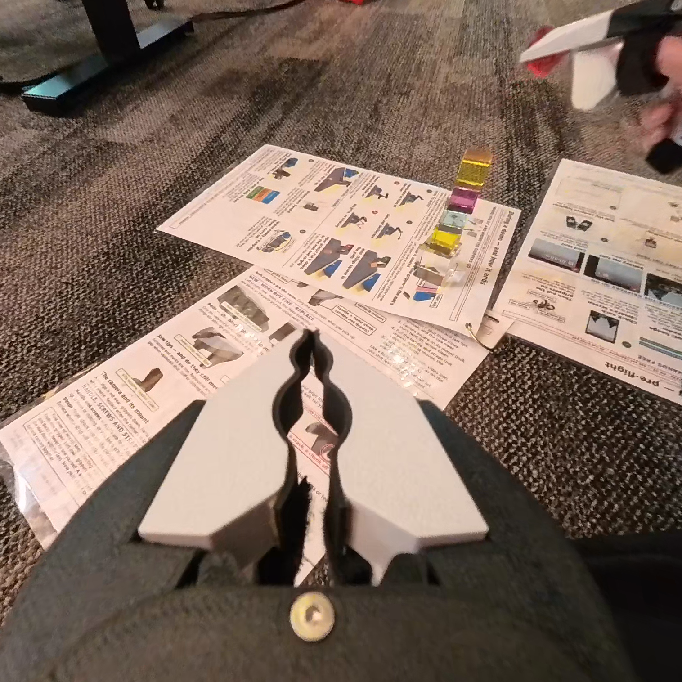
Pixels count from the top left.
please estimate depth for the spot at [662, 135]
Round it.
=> Around 0.31 m.
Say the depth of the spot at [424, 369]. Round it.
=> Around 0.37 m.
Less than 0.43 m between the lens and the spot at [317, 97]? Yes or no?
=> No.
